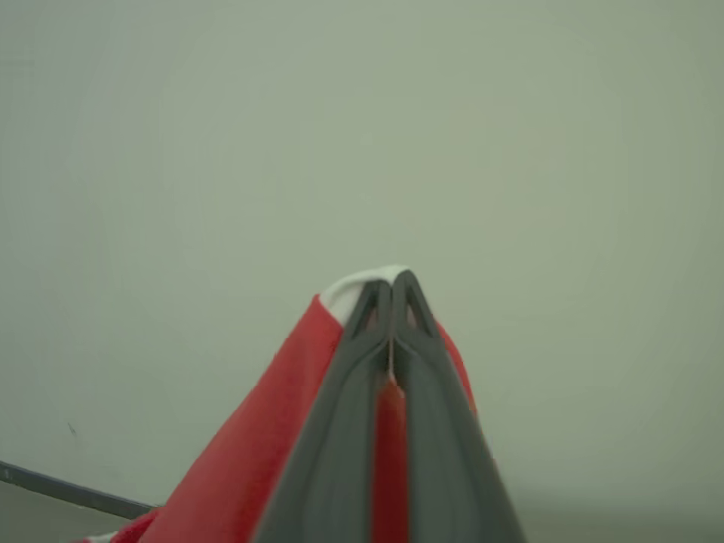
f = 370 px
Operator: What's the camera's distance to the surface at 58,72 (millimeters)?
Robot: 523 mm
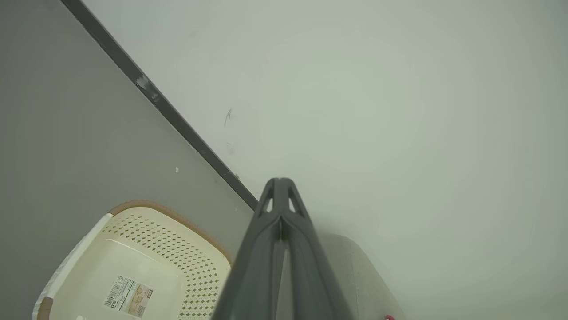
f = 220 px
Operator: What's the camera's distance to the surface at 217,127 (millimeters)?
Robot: 623 mm
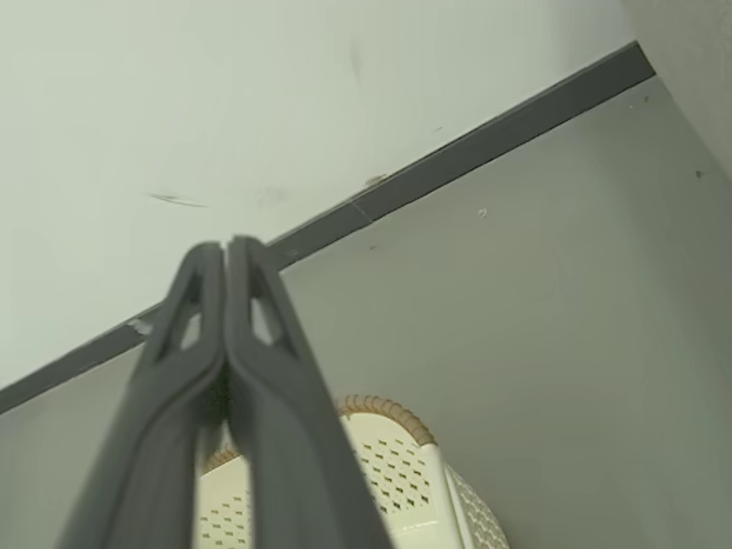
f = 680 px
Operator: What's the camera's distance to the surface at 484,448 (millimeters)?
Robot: 558 mm
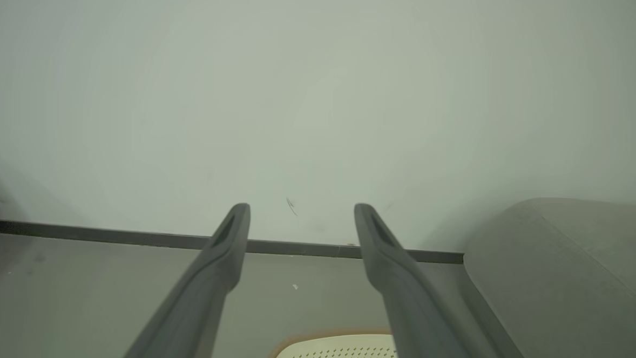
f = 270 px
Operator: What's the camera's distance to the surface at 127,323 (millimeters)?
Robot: 497 mm
